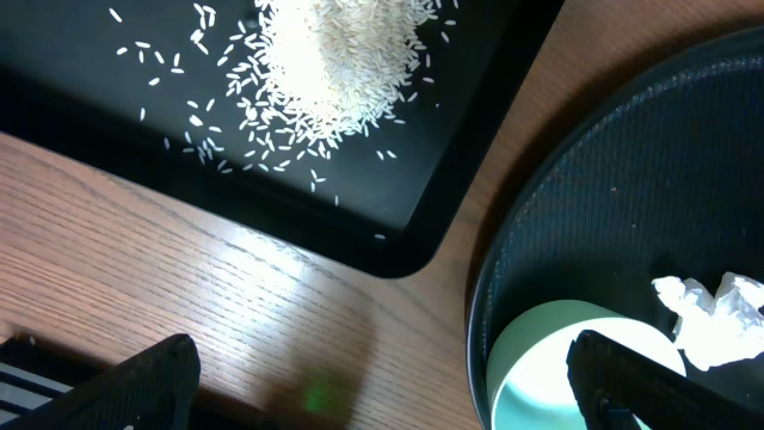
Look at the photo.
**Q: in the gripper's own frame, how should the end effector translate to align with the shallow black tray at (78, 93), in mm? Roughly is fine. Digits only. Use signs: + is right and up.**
(-164, 40)

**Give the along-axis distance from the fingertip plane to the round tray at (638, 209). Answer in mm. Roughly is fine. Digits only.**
154

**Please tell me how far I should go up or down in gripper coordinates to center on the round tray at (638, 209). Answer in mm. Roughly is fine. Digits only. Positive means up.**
-33

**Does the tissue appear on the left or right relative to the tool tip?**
right

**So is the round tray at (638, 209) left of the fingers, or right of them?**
right

